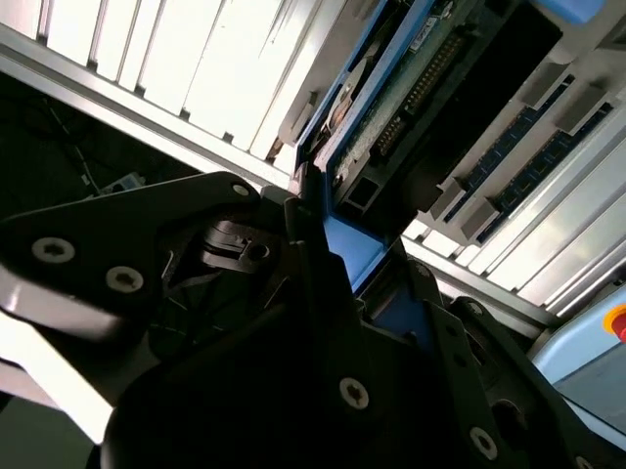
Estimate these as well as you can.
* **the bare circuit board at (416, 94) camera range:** 11.3cm
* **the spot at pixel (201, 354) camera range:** 6.8cm
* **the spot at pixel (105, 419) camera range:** 6.0cm
